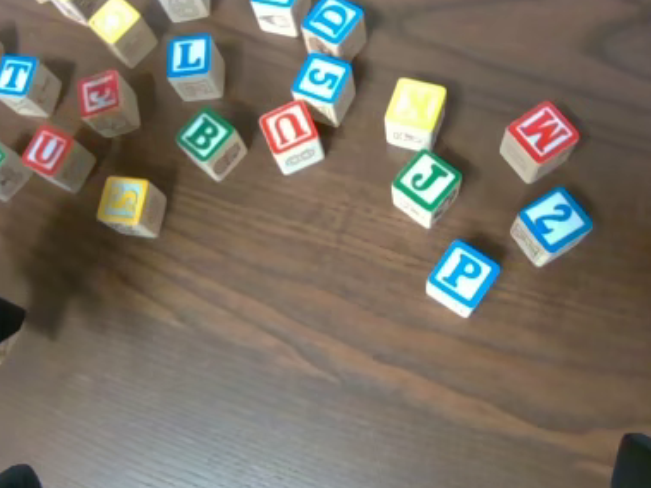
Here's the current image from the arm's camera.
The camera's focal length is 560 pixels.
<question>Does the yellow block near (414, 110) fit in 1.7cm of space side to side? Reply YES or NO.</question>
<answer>NO</answer>
